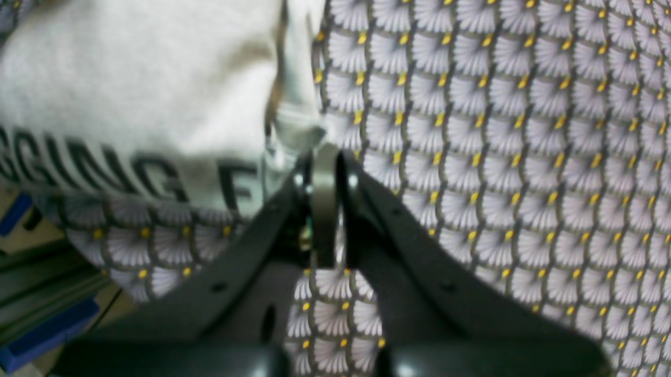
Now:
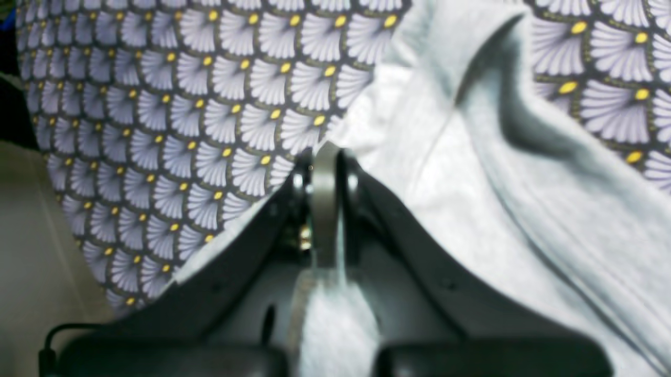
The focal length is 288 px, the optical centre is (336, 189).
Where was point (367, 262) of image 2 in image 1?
on the gripper
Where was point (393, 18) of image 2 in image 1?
out of view
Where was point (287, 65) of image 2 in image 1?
out of view
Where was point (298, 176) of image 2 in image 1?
on the gripper
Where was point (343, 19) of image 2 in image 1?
out of view
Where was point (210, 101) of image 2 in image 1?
out of view
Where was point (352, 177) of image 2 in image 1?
on the gripper
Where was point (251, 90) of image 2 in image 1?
out of view
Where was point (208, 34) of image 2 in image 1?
out of view
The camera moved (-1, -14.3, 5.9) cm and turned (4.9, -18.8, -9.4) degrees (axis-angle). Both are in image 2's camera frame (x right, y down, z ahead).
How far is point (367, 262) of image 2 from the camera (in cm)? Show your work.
Match in image 1: it moves with the camera, so can't triangulate
Estimated depth: about 9.1 cm
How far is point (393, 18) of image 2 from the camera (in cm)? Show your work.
Match in image 1: out of view, so can't triangulate
Estimated depth: about 15.0 cm
